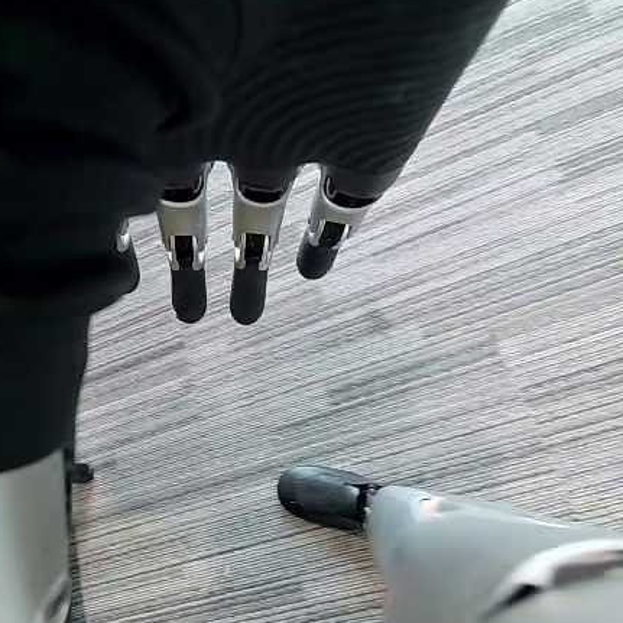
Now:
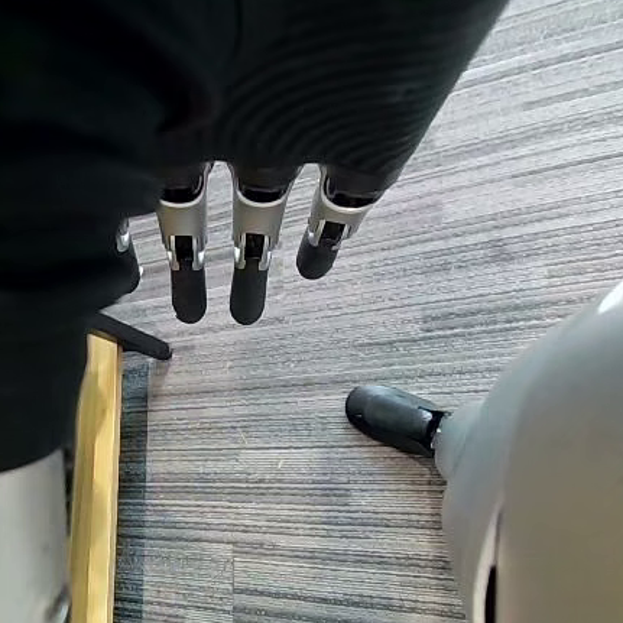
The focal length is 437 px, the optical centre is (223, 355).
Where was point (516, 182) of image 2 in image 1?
[377, 258]
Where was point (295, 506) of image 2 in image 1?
[251, 614]
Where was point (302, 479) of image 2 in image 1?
[252, 582]
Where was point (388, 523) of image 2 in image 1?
[347, 610]
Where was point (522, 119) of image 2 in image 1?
hidden
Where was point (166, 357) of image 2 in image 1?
[88, 479]
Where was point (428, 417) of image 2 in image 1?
[356, 492]
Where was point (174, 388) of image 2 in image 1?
[101, 510]
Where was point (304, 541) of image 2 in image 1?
out of view
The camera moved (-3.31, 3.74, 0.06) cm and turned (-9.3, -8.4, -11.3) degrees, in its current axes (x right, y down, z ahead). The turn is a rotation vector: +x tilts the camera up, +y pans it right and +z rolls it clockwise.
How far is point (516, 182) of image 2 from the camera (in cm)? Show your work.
Match in image 1: (377, 258)
Lens distortion: small
With the camera's turn undone = (377, 258) rotated by (9.3, 8.4, 11.3) degrees = (489, 214)
Parallax in y = 214 - 182 = 32 px
Pixels from centre = 214 - 355 = -141 px
Depth = (focal length * move down - pixels from centre * move ahead) / parallax = (437 * 3.74 - (-141) * 0.06) / 32 = (1634.38 - (-8.46)) / 32 = 1642.84 / 32 = 51.3 cm
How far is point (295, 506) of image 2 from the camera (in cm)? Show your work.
Match in image 1: (251, 614)
Lens distortion: small
With the camera's turn undone = (251, 614) rotated by (9.3, 8.4, 11.3) degrees = (270, 535)
Parallax in y = 535 - 506 = 29 px
Pixels from centre = 535 - 355 = 180 px
Depth = (focal length * move down - pixels from centre * move ahead) / parallax = (437 * 3.74 - 180 * 0.06) / 29 = (1634.38 - 10.8) / 29 = 1623.58 / 29 = 56.0 cm
